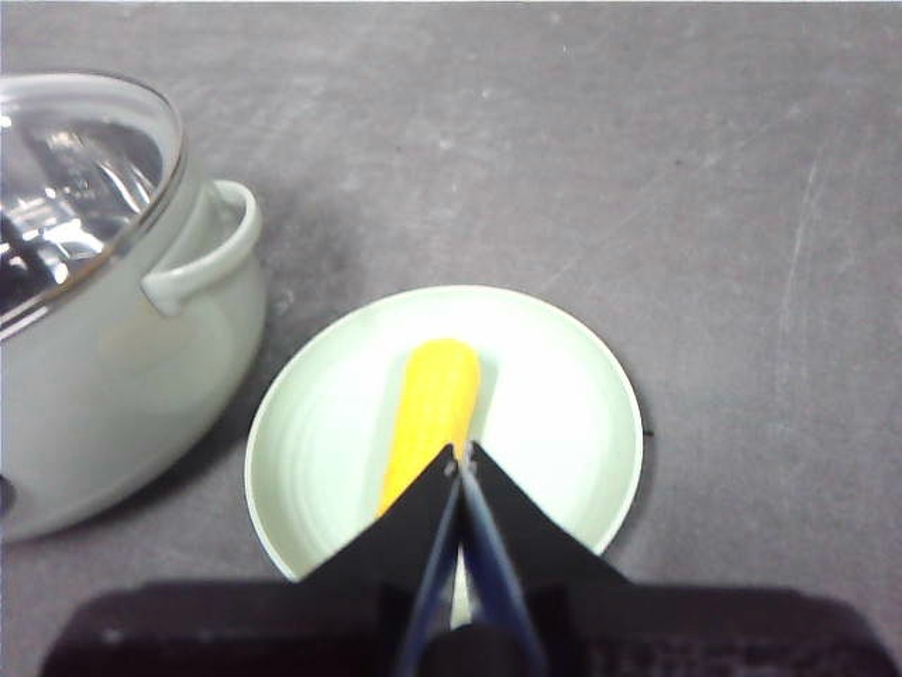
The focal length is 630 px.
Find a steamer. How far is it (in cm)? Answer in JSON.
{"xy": [114, 367], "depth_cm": 27.9}
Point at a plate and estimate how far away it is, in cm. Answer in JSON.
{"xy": [578, 409], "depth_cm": 34.7}
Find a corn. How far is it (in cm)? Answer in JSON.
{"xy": [430, 409], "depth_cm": 31.6}
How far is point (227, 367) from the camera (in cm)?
34.0
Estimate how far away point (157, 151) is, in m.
0.35
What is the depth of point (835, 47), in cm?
57.6
